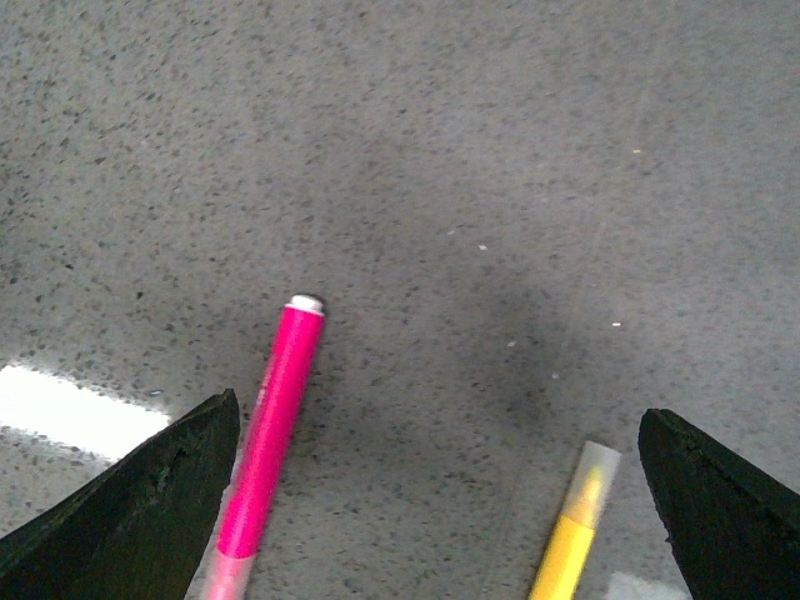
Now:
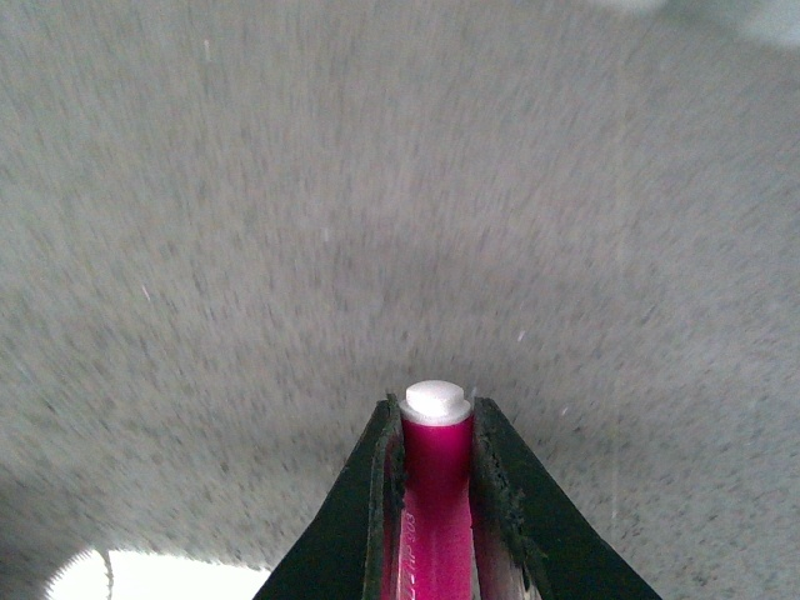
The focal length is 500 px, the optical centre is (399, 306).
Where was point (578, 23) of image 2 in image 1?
out of view
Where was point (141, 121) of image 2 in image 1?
out of view
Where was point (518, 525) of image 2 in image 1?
on the gripper
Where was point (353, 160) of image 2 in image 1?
out of view
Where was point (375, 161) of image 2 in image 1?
out of view
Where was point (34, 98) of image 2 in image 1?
out of view
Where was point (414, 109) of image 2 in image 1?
out of view
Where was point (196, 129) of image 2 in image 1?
out of view
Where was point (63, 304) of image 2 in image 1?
out of view
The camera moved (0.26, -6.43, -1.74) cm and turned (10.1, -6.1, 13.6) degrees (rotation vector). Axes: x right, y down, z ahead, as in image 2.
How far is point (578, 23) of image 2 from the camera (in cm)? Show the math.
In image 1: out of view, so can't triangulate
Depth by eye ≈ 32.7 cm
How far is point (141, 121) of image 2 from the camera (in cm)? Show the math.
In image 1: out of view, so can't triangulate
Depth by eye ≈ 26.3 cm
